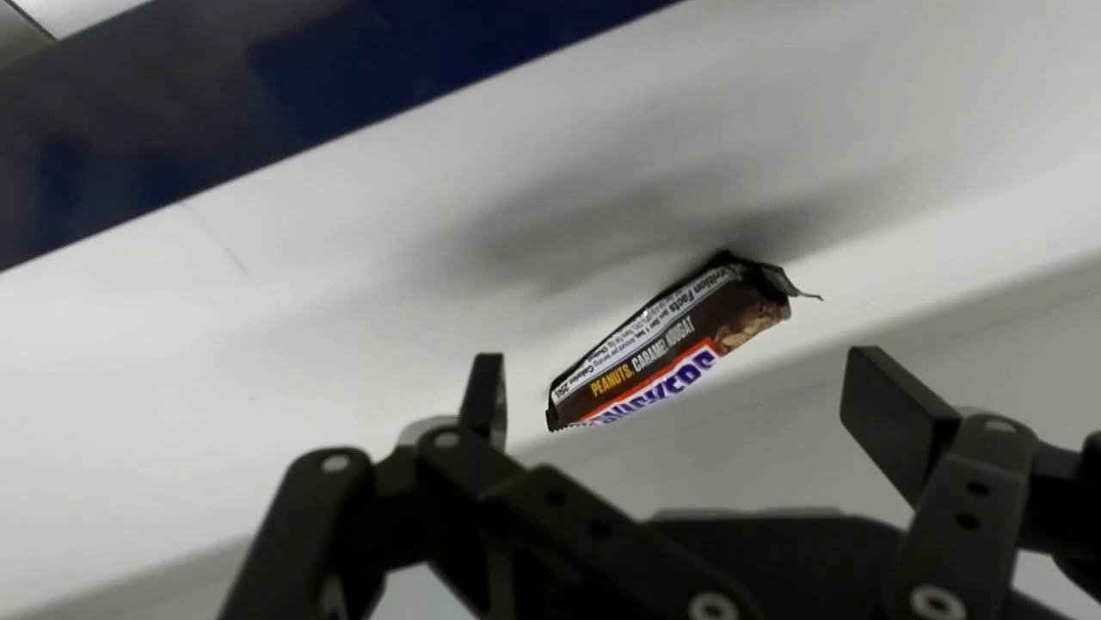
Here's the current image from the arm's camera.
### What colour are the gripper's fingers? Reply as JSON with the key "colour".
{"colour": "black"}

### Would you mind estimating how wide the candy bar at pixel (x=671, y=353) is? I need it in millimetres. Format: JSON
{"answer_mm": 34}

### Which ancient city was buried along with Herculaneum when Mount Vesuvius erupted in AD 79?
The Roman city of Pompeii was buried in that eruption.

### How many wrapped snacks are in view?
Just one

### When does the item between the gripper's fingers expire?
I can't tell when it expires, as no expiry date can be read in the photo.

